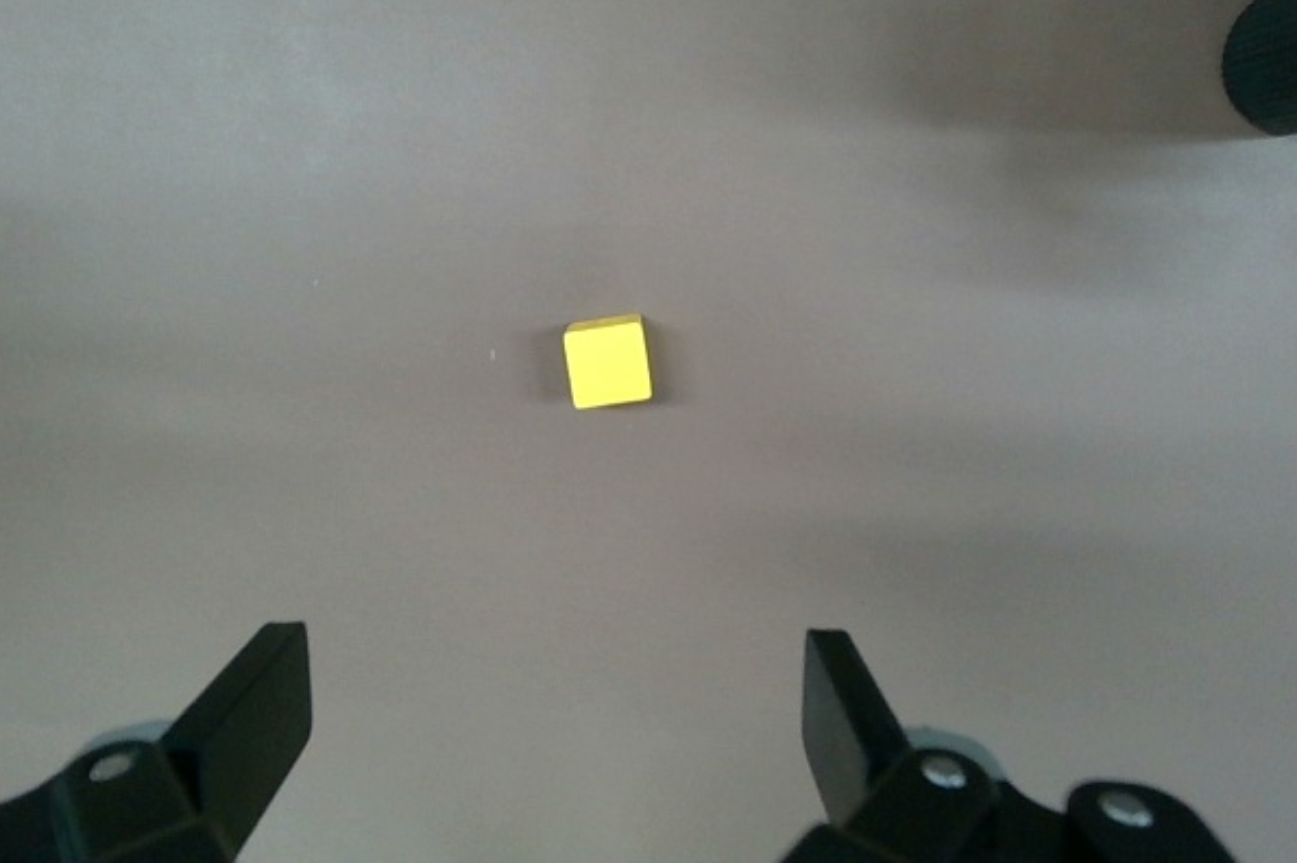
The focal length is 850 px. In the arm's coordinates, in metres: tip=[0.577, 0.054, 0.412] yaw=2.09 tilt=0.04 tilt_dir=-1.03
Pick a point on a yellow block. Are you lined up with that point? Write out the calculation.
Yellow block: pixel (609, 362)
Spot straight below the gripper: (622, 371)
Gap right in the image ~ -0.009 m
Gap up in the image ~ 0.005 m
Image right, in the arm's axes = (cos(yaw), sin(yaw)) = (cos(2.09), sin(2.09)) = (-0.496, 0.868)
Image up, in the arm's axes = (-sin(yaw), cos(yaw)) = (-0.868, -0.496)
Move = gap right * image right + gap up * image up = -0.009 * (-0.496, 0.868) + 0.005 * (-0.868, -0.496) = (0.000, -0.010) m
Goal = tip + move = (0.577, 0.054) + (0.000, -0.010) = (0.577, 0.044) m
Distance to move = sqrt(0.000**2 + (-0.010)**2) = 0.010 m
Lined up (within 0.02 m)? 0.010 < 0.02, so yes
